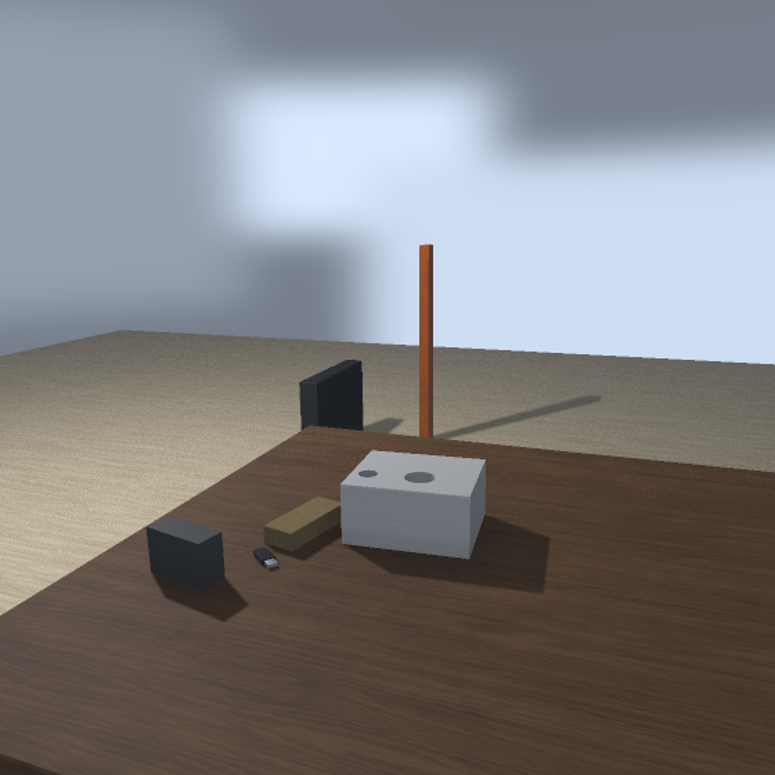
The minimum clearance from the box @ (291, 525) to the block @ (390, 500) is 2.0 cm.
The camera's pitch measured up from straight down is 76 degrees.
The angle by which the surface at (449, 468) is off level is 0 degrees.
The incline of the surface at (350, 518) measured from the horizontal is 90 degrees.
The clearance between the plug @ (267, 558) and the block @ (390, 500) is 8.8 cm.
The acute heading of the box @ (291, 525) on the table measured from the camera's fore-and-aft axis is 33 degrees.
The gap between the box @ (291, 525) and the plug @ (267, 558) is 1.6 cm.
